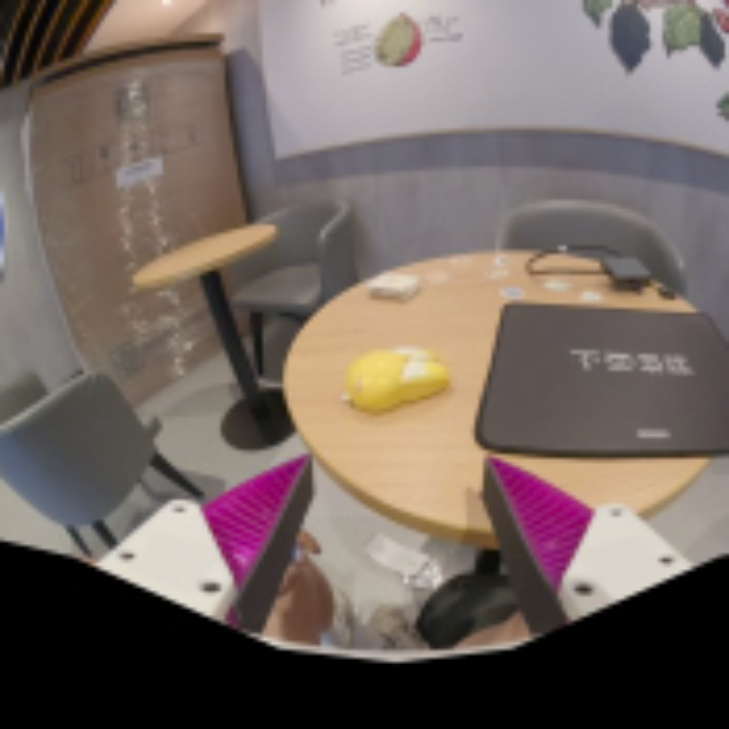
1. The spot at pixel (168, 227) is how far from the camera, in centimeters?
~167.9 cm.
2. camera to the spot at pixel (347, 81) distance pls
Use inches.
~51.6 in.
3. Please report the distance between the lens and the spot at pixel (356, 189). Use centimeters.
~167.7 cm.
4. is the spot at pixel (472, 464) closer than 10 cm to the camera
No.
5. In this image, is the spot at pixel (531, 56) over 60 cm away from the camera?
Yes.
